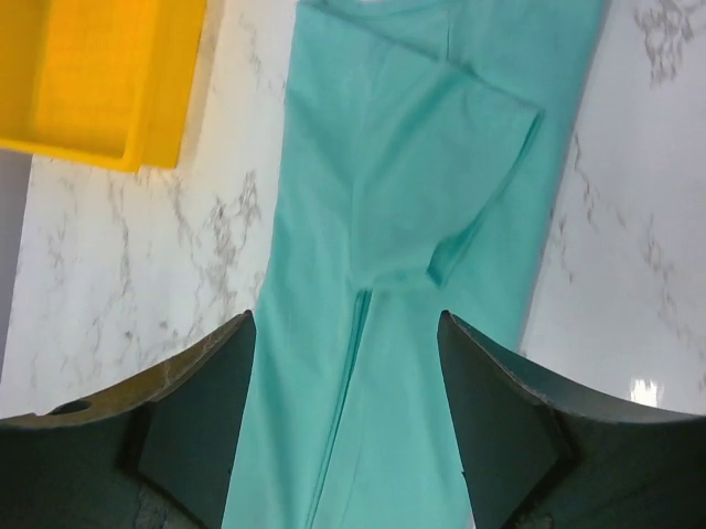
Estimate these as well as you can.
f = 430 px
**Question:** How far does the hand need to go straight ahead to be even with the teal t-shirt at 432,107?
A) 28.2 inches
B) 8.3 inches
C) 15.3 inches
**Answer:** B

**Question:** How far do the fingertips need to slide left or right to match up with the teal t-shirt at 432,107?
A) 2.5 inches right
B) 2.5 inches left
**Answer:** A

